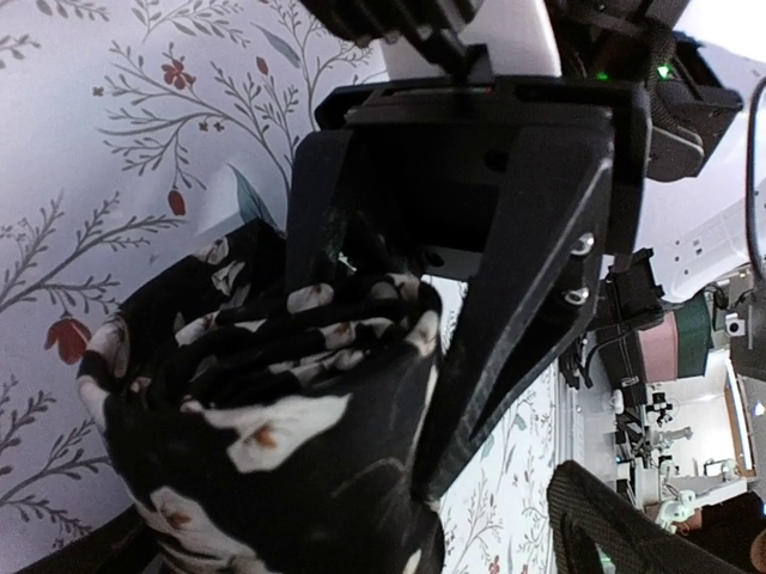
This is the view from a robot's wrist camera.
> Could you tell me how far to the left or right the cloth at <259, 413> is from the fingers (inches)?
0.6 inches left
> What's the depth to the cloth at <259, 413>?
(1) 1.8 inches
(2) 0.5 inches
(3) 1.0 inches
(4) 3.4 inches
1
